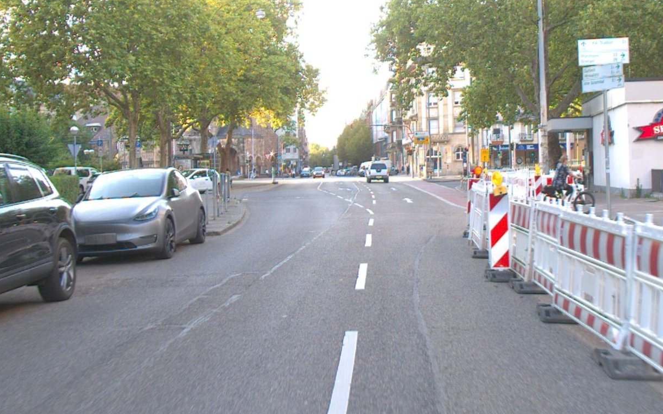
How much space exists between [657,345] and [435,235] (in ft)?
43.9

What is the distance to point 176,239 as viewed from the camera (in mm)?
16414

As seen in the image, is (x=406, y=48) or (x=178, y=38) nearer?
(x=406, y=48)

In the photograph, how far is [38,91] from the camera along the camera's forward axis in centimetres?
6423

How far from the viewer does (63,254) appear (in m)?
10.8

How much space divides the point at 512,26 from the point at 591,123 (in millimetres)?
6743

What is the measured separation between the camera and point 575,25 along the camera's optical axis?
3881 centimetres

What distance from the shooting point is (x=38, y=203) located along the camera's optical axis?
416 inches

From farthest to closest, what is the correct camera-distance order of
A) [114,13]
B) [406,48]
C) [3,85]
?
1. [3,85]
2. [114,13]
3. [406,48]

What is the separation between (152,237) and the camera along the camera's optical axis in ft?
50.6

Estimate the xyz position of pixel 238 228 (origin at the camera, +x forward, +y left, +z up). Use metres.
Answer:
(24.25, 2.52, -0.55)

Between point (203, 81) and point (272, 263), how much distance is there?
5264 cm

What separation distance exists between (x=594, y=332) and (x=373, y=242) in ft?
35.0

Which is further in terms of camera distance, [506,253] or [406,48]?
[406,48]

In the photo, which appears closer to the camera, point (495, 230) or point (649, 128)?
point (495, 230)

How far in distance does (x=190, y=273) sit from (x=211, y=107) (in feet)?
186

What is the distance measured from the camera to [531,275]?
11282 millimetres

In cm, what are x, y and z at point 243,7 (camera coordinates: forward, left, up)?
(7007, 698, 1514)

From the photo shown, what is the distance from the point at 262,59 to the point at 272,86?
1186 cm

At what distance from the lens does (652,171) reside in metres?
33.5

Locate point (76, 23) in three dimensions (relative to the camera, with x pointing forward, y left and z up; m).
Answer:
(50.68, 14.51, 9.95)

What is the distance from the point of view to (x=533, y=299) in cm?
1058

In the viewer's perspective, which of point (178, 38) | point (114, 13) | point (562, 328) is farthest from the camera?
point (178, 38)
